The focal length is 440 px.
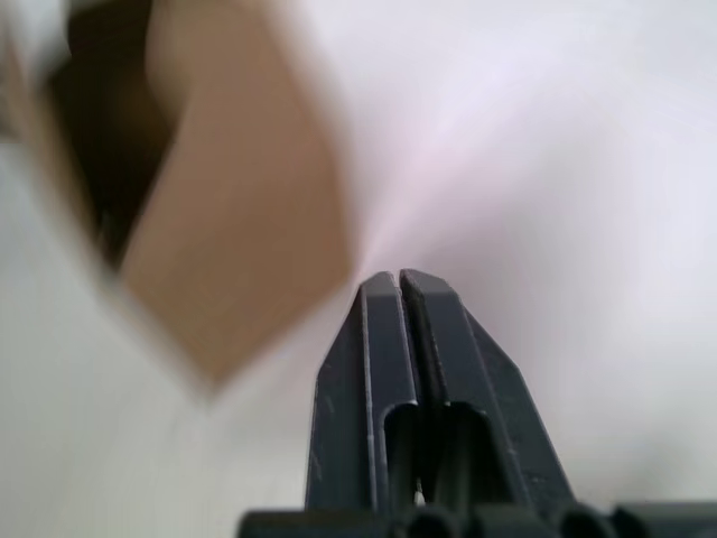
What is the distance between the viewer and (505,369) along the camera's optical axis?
0.07 meters

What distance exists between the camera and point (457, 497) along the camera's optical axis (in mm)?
63

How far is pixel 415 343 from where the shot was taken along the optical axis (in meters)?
0.07

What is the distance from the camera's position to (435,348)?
0.07 meters

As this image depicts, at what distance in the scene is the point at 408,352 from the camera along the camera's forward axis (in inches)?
2.60

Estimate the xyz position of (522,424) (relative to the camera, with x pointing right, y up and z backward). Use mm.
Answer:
(23, -22, -61)

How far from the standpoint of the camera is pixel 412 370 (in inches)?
2.53

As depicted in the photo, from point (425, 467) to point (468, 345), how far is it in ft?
0.06

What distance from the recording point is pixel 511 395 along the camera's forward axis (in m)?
0.06

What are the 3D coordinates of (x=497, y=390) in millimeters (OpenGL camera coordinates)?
(20, -18, -63)

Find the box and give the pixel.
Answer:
(225, 225)

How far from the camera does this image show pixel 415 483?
64 millimetres
